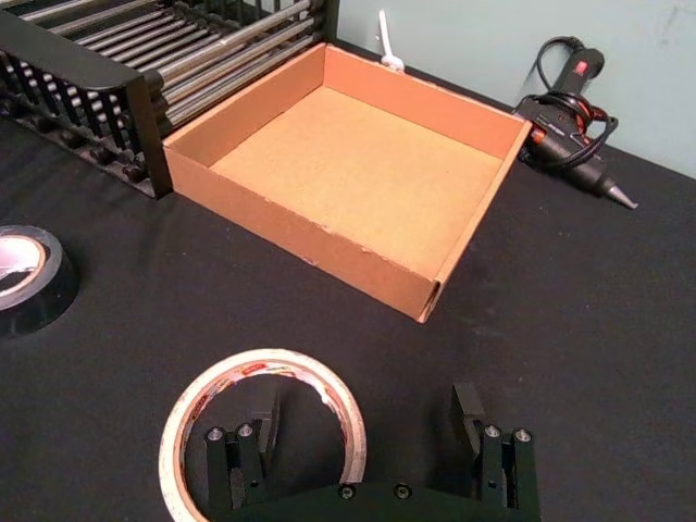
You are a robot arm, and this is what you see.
Prompt: Quick one: depth of the silver tape at (x=49, y=303) (cm)? Reply in plain English.
Response: Approximately 22.2 cm.

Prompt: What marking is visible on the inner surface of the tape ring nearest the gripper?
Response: The inner surface bears red printed markings.

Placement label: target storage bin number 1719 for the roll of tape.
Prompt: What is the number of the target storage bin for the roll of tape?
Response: The target storage bin for the roll of tape is number 1719.

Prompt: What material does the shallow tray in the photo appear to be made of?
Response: The tray appears to be made of brown cardboard.

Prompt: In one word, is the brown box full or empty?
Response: Empty

